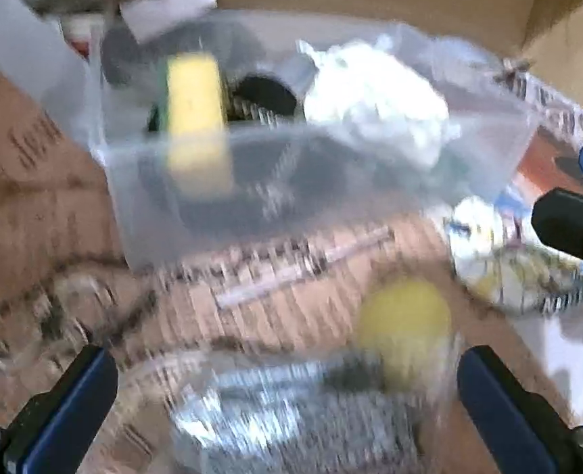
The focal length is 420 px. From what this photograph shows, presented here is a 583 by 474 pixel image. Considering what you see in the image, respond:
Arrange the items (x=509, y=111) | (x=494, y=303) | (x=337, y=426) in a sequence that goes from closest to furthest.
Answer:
(x=337, y=426)
(x=494, y=303)
(x=509, y=111)

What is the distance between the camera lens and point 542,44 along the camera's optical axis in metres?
0.44

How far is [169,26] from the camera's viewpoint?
0.26 meters

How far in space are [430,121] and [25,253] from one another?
0.721 feet

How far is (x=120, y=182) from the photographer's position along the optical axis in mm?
147

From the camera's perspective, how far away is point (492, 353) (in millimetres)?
99

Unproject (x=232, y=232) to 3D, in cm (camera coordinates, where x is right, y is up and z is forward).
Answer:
(-2.8, 0.2, 19.8)

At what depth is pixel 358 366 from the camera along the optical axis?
130 mm

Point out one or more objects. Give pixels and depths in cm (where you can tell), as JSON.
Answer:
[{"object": "yellow sponge", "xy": [194, 97], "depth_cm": 17.5}, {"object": "crumpled foil-like wad", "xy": [289, 445], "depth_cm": 11.1}, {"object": "crumpled white cloth", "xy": [377, 100], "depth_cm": 22.6}, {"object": "clear plastic bin", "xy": [153, 201]}]

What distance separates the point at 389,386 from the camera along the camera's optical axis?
0.13 metres

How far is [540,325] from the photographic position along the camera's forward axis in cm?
19.5

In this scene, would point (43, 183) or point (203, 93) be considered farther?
point (43, 183)

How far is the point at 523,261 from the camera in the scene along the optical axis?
19.9cm

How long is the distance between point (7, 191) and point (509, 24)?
58.9 centimetres

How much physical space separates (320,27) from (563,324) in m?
0.27

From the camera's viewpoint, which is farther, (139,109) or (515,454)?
(139,109)

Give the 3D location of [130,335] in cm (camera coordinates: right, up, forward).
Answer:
(-7.0, -4.3, 16.8)

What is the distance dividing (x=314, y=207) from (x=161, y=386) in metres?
0.11
